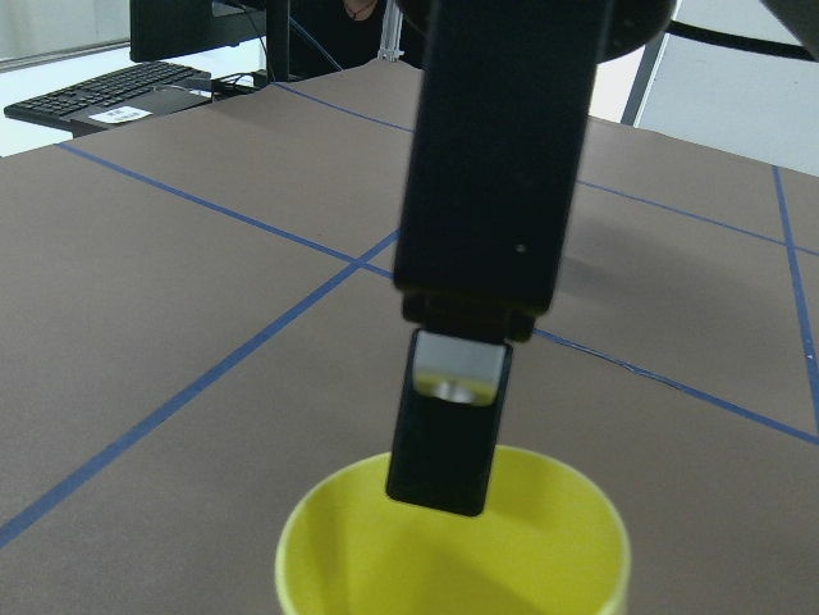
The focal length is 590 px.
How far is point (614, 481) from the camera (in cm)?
37.5
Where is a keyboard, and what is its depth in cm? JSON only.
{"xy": [120, 89], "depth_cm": 104.8}
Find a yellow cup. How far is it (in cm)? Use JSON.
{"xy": [547, 551], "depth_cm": 15.5}
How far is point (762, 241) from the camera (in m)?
0.751
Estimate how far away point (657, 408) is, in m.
0.442
